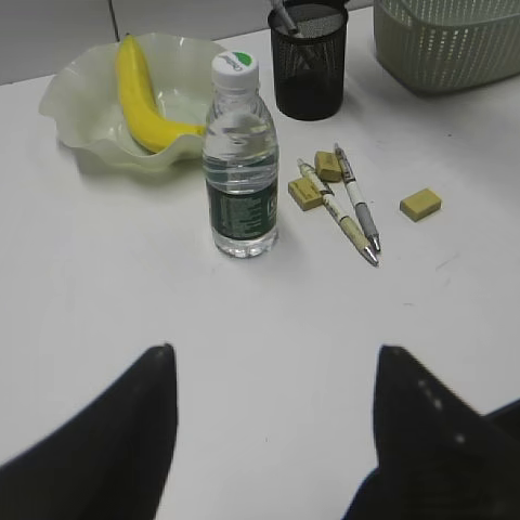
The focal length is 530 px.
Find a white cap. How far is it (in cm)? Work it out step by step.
Position in the image: (234, 67)
Opposite edges: (212, 71), (258, 71)
Size in the image = 258 - 212 = 46 px
Physical size ~ 3.0 cm
Distance = focal length * physical size / size in the image = 530 * 3.0 / 46 = 34.6 cm
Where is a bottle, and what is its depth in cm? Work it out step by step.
Position in the image: (242, 148)
Opposite edges: (203, 154), (277, 154)
Size in the image = 277 - 203 = 74 px
Physical size ~ 5.5 cm
Distance = focal length * physical size / size in the image = 530 * 5.5 / 74 = 39.4 cm
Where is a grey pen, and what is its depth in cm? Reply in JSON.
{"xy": [356, 199], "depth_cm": 50.0}
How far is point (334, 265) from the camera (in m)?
0.448
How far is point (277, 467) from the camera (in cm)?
33.9
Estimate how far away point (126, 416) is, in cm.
8.6
